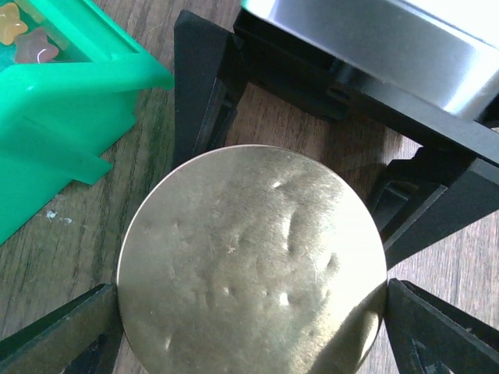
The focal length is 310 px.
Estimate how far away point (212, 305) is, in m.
0.089
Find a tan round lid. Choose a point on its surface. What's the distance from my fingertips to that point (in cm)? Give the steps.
Where the fingertips would meet: at (254, 300), depth ≈ 9.5 cm
Tan round lid: at (249, 265), depth ≈ 9.1 cm
Ahead = object depth - fingertip depth = 9.1 - 9.5 = -0.4 cm
Right of the fingertips ≈ -0.1 cm
Down from the fingertips ≈ -1.2 cm
Distance = √(ahead² + right² + down²) = √((-0.4)² + (-0.1)² + (-1.2)²) = 1.3 cm
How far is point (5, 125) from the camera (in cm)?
8.5
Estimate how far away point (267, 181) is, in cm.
9.6
